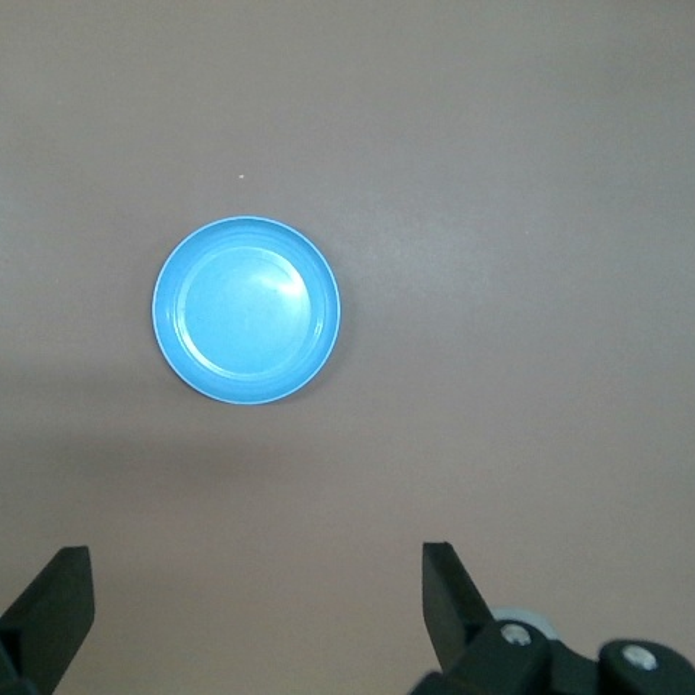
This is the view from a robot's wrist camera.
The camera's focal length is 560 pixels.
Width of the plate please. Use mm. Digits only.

197

